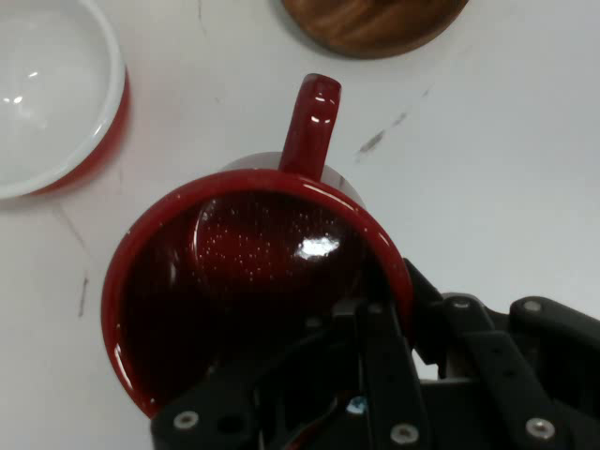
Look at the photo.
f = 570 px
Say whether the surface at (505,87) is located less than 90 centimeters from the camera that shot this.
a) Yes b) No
a
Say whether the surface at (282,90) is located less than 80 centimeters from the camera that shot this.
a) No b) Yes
b
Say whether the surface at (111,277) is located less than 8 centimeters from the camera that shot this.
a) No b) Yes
a
